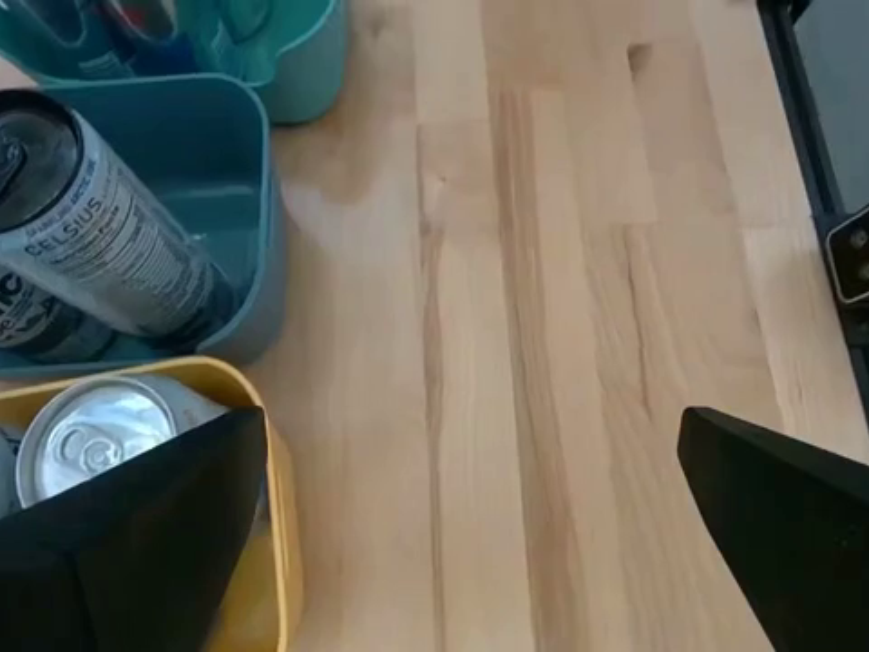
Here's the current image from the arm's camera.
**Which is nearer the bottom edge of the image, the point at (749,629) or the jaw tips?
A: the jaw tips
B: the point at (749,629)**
B

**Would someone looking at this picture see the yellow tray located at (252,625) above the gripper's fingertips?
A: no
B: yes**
A

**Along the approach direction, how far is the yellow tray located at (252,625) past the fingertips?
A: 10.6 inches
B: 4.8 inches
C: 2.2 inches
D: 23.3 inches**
B

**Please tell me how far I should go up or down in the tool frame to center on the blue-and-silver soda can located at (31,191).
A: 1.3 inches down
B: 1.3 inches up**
B

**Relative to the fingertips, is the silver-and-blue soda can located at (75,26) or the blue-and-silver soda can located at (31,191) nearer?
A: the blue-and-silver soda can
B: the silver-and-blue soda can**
A

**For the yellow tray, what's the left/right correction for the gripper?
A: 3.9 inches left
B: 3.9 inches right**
A

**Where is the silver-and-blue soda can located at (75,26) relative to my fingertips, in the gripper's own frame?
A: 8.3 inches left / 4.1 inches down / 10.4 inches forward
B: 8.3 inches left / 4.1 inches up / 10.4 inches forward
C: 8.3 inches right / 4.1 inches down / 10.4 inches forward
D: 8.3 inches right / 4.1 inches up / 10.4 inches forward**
B

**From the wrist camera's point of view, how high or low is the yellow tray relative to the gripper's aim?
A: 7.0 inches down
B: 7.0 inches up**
A

